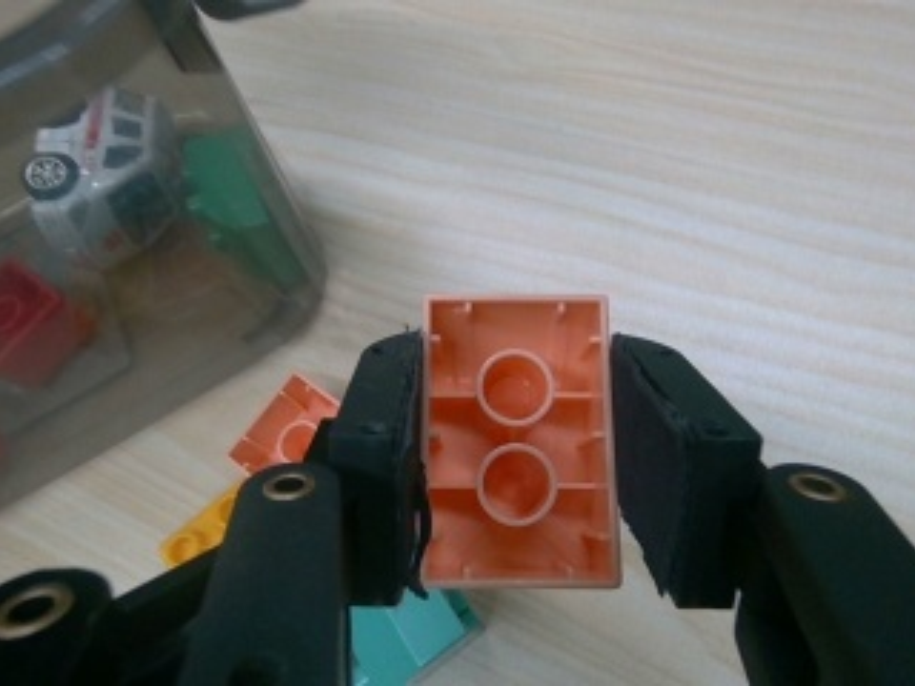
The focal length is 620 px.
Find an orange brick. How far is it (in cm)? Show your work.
Location: (518, 438)
Edge pixels: (521, 298), (521, 584)
Apparent size = 584 - 298 = 286 px
Actual size ≈ 4.4 cm
Depth = focal length · actual size / apparent size = 620 · 4.4 / 286 = 9.5 cm
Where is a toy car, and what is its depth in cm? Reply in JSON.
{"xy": [101, 152], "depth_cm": 11.6}
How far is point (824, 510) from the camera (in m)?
0.064
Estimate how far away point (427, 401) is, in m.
0.097
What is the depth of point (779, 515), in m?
0.063
